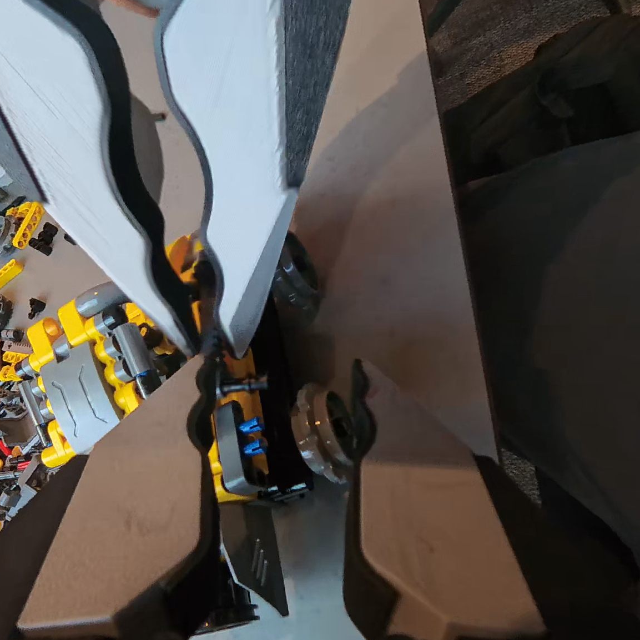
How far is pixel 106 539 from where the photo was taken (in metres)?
0.066

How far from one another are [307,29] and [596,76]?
505 millimetres

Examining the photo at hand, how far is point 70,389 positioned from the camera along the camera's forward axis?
0.447 feet

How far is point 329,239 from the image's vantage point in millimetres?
238

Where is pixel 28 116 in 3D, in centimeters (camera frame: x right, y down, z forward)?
(-6.6, -4.4, 10.5)

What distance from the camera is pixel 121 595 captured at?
0.057m

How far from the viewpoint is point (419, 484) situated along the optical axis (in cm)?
8.3

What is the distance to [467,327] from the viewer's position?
18.7 centimetres

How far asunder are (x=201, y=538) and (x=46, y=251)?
35.3 cm

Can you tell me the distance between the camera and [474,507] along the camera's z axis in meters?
0.078

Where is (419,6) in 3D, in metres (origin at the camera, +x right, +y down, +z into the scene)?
(0.050, -0.161, 0.280)

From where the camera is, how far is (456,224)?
0.692ft

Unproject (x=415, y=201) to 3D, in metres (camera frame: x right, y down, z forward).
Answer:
(0.042, -0.051, 0.225)

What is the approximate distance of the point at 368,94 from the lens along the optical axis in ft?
0.880
